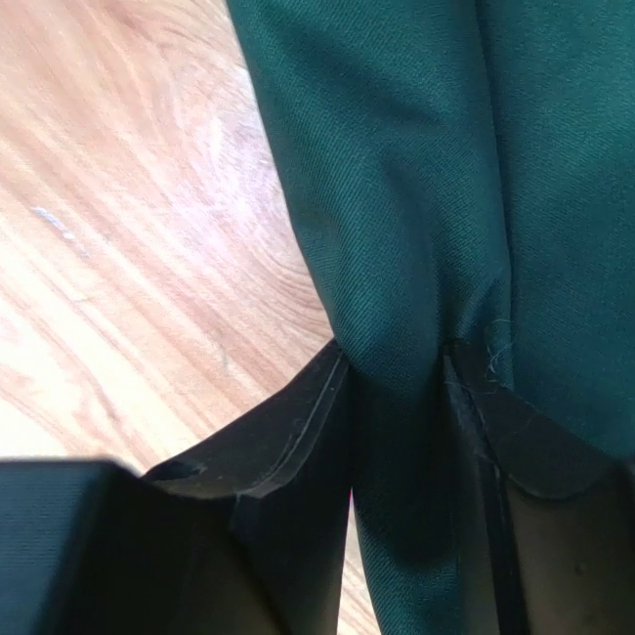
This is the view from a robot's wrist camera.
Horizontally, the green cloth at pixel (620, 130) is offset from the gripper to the right.
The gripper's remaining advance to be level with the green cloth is 32 millimeters.
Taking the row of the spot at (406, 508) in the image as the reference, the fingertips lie above it.
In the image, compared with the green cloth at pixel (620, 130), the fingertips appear lower.
